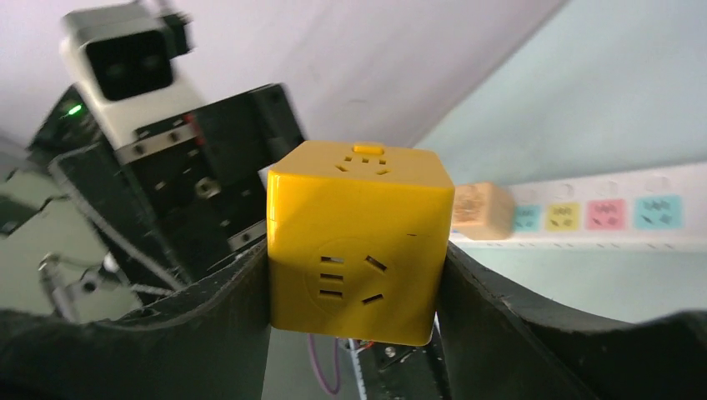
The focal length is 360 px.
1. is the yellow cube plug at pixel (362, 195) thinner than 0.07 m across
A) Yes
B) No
A
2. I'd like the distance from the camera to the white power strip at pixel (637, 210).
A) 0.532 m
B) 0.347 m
B
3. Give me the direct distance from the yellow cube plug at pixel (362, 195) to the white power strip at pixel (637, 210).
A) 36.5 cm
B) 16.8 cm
A
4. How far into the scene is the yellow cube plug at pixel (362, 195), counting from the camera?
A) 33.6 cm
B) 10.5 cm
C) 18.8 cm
B
